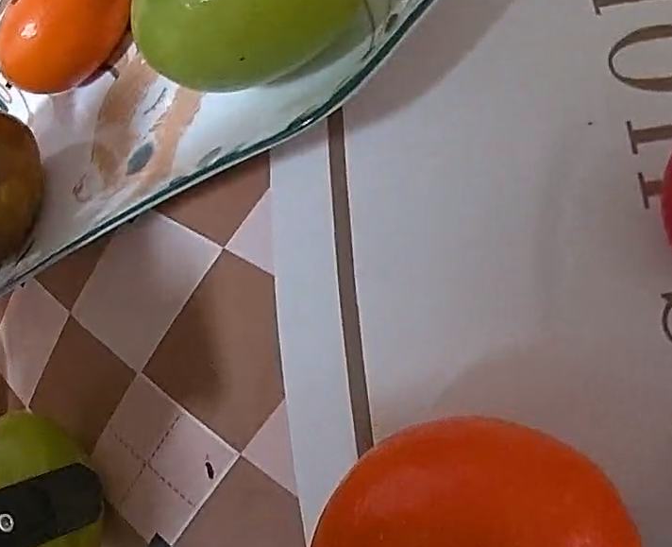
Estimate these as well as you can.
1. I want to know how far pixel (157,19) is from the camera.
12.6 centimeters
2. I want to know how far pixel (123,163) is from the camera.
19.5 centimeters
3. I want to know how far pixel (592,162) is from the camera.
12.1 centimeters
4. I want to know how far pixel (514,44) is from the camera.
13.7 centimeters
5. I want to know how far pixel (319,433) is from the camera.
14.4 centimeters
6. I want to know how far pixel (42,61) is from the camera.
19.0 centimeters
